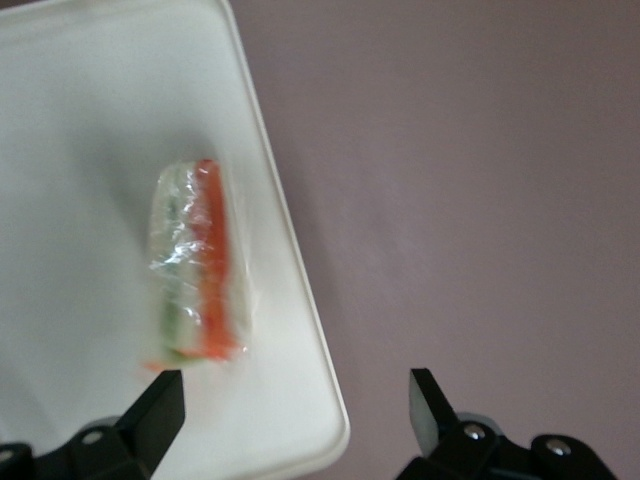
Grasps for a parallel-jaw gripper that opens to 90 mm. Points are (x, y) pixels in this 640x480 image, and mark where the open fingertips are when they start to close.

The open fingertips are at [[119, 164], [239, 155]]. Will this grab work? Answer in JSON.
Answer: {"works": false, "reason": "slips"}

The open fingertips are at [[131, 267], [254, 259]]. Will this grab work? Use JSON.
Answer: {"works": true}

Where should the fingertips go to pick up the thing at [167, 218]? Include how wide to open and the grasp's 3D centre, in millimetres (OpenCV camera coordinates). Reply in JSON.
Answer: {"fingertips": [[137, 265], [248, 254]], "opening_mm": 78, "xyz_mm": [-93, 14, 272]}

